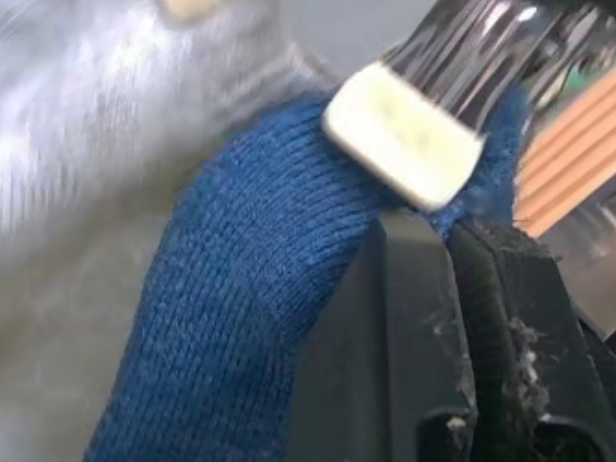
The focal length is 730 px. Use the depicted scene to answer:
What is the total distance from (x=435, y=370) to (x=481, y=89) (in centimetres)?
4.9

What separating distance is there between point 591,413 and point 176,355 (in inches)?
2.32

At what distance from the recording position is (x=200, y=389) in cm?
10.5

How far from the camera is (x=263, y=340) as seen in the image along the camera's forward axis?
0.103m

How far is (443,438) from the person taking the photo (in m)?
0.063

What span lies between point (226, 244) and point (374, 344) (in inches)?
1.50

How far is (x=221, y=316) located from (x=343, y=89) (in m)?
0.036

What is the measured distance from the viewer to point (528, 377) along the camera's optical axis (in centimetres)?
6.7

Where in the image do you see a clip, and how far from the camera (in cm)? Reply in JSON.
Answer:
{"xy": [437, 89], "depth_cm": 10.2}

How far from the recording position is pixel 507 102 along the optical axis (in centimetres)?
10.2

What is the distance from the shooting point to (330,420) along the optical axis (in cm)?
6.5

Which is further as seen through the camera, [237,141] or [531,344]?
[237,141]

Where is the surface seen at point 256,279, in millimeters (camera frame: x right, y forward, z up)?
(-7, 103, -7)

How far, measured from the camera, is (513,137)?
0.345 ft

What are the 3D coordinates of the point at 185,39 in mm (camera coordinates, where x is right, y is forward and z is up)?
(-18, 106, 28)

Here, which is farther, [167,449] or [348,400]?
[167,449]

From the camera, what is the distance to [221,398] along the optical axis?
10.5cm

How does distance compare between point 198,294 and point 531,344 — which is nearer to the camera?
point 531,344
